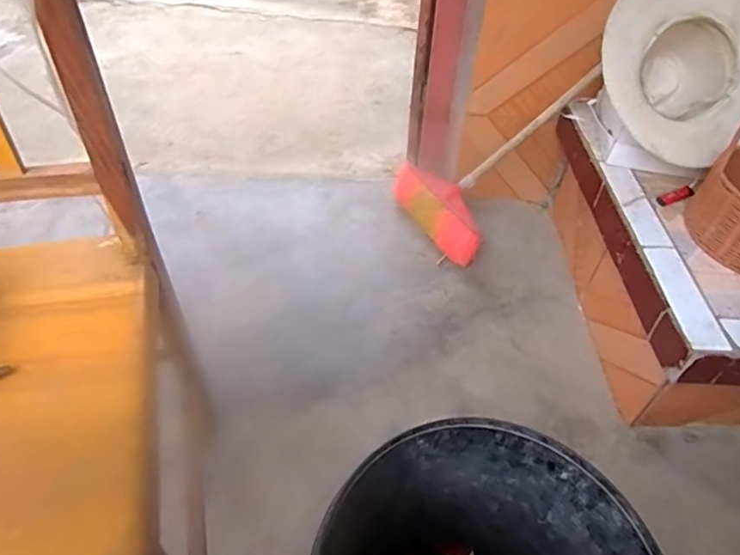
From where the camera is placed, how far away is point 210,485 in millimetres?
835

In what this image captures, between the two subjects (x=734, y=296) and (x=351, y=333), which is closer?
(x=734, y=296)

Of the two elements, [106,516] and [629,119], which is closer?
[106,516]

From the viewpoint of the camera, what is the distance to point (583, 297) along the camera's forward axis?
1111 mm

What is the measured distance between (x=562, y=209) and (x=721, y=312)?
1.749ft

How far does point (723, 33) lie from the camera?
2.854 feet

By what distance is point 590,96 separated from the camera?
42.75 inches

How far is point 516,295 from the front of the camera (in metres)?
1.112

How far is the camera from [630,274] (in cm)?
84.3

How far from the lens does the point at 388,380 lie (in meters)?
1.009

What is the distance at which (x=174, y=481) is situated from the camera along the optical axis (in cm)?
69.4

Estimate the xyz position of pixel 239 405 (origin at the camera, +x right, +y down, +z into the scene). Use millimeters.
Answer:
(-230, 226, 942)

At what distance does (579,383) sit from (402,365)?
1.081 feet

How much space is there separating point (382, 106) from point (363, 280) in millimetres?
873

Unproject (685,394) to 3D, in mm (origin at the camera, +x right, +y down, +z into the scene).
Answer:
(511, 189, 851)

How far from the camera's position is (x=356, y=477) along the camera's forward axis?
0.509 m

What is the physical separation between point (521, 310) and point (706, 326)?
395 mm

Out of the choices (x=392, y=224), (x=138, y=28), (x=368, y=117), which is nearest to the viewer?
(x=392, y=224)

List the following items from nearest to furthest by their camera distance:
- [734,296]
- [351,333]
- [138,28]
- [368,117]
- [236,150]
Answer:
[734,296] < [351,333] < [236,150] < [368,117] < [138,28]

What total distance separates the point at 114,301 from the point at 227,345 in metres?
0.492

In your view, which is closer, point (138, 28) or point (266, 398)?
point (266, 398)

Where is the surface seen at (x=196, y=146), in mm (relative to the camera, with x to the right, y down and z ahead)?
(-518, -392, 1568)

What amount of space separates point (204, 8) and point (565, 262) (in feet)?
6.519
